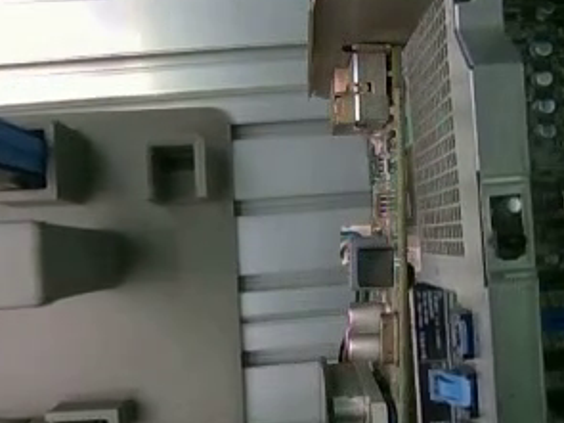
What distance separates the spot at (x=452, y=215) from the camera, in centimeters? 26.9 centimeters.
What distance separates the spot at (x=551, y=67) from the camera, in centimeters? 37.7 centimeters.
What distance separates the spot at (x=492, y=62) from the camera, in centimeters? 23.0 centimeters.
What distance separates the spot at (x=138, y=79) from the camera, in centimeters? 40.2 centimeters.
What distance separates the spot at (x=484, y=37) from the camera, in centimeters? 24.1 centimeters.
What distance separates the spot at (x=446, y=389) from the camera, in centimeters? 26.6 centimeters.
